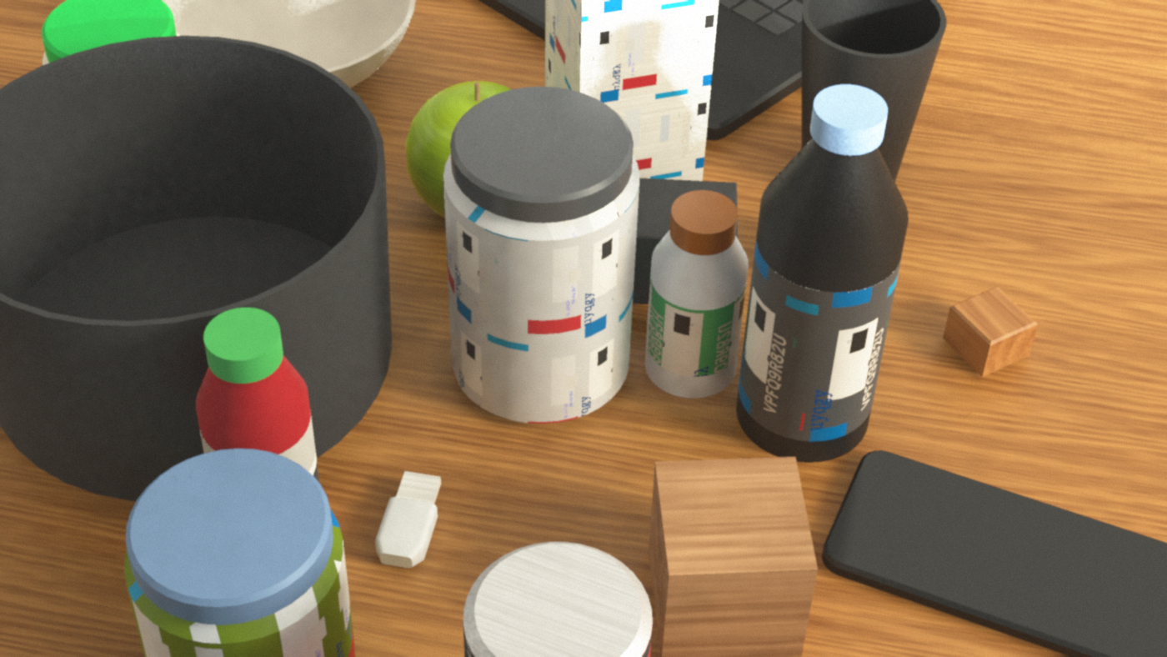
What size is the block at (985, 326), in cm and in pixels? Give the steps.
True size ≈ 4.0 cm
Endpoints: (961, 302), (1019, 360)
Apparent size = sqrt((1019 - 961)^2 + (360 - 302)^2) = 82 px
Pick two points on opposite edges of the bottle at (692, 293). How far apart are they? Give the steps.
True size ≈ 4.4 cm
Endpoints: (649, 289), (744, 299)
Apparent size = sqrt((744 - 649)^2 + (299 - 289)^2) = 96 px
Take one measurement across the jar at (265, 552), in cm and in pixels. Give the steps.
True size ≈ 8.1 cm
Endpoints: (126, 552), (343, 552)
Apparent size = 343 - 126 = 217 px
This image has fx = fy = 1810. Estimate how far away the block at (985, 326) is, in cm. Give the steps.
Distance from the camera = focal length * true size / apparent size = 1810 * 4.0 / 82 = 88.3 cm
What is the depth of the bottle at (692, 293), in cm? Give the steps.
Distance from the camera = focal length * true size / apparent size = 1810 * 4.4 / 96 = 83.0 cm
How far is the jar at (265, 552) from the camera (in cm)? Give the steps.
Distance from the camera = focal length * true size / apparent size = 1810 * 8.1 / 217 = 67.6 cm
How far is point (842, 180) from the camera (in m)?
0.740
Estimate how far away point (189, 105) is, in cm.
89.8
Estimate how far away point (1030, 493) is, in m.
0.830
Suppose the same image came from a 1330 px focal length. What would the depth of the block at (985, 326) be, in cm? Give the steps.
Distance from the camera = focal length * true size / apparent size = 1330 * 4.0 / 82 = 64.9 cm
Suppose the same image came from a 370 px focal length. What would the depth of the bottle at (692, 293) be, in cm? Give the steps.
Distance from the camera = focal length * true size / apparent size = 370 * 4.4 / 96 = 17.0 cm
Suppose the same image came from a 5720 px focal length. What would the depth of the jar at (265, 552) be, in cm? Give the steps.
Distance from the camera = focal length * true size / apparent size = 5720 * 8.1 / 217 = 213.5 cm
